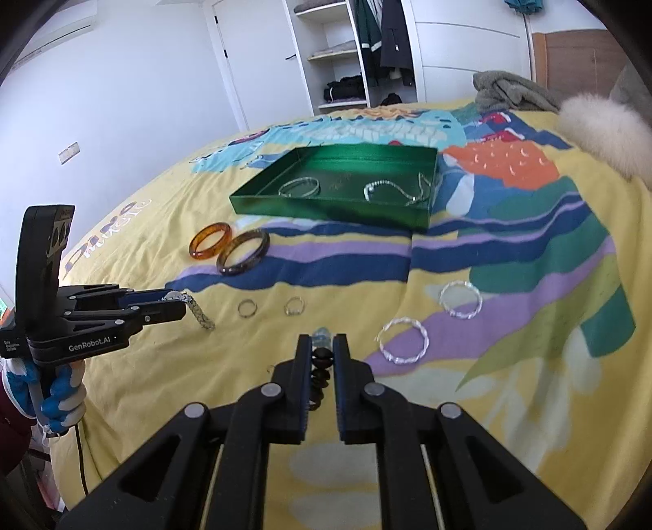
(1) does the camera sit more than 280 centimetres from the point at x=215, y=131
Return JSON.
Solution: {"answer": false}
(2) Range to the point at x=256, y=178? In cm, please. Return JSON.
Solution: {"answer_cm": 41}
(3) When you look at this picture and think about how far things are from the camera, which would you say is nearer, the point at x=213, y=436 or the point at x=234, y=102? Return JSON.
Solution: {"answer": "point at x=213, y=436"}
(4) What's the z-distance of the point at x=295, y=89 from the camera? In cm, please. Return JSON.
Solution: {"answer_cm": 179}
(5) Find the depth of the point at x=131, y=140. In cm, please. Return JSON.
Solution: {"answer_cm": 129}
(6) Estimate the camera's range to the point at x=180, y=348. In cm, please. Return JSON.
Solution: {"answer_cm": 22}
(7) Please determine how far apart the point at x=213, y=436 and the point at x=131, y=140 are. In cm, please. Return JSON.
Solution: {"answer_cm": 220}
